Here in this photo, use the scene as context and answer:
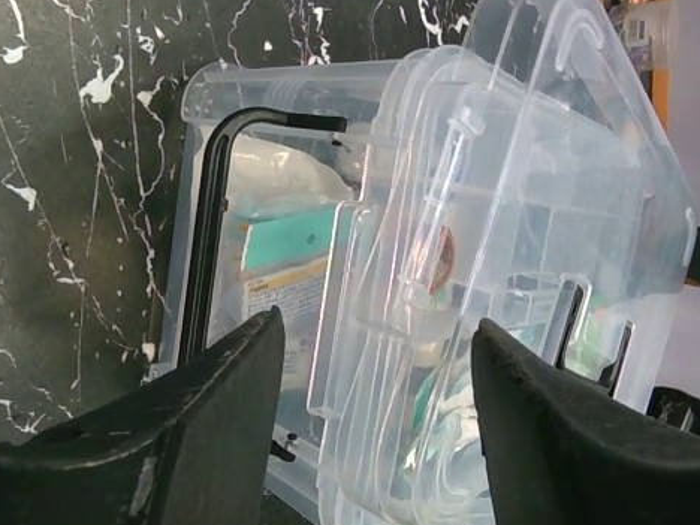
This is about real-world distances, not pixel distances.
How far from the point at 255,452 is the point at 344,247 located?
6.6cm

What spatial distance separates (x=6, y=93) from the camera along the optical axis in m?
0.20

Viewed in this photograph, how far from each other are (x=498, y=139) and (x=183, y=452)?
0.14m

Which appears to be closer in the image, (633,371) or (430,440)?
(430,440)

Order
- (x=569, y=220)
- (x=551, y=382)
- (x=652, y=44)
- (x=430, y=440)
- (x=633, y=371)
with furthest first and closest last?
1. (x=652, y=44)
2. (x=633, y=371)
3. (x=569, y=220)
4. (x=430, y=440)
5. (x=551, y=382)

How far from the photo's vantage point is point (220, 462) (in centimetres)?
9.3

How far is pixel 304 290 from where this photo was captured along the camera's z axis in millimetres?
253

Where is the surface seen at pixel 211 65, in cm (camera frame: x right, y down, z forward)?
(-5.8, -8.3, 24.9)

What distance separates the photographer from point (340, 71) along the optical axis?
0.606 feet

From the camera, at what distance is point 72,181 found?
0.22m

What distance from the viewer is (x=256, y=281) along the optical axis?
0.23m

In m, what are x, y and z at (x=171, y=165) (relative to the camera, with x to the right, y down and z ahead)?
(-0.074, -0.041, 0.248)

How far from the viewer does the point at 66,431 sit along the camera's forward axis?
3.02 inches

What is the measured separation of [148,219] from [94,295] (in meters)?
0.04

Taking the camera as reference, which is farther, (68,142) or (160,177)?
(160,177)

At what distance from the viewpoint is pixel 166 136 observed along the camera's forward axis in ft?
0.80

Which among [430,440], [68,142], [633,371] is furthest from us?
[633,371]

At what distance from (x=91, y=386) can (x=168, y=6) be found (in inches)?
6.09

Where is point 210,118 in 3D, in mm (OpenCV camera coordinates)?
(-55, -56, 232)

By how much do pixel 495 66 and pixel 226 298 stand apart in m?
0.14

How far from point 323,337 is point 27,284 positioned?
0.12 metres

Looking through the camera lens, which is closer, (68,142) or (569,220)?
(68,142)

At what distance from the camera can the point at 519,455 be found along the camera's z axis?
9.1cm
